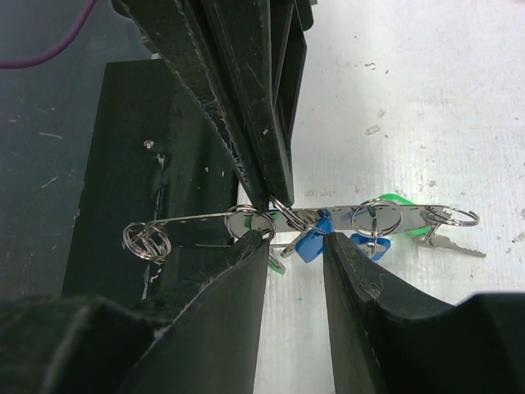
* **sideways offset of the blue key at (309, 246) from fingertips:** right 0.7 centimetres
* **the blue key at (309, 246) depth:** 16.2 centimetres
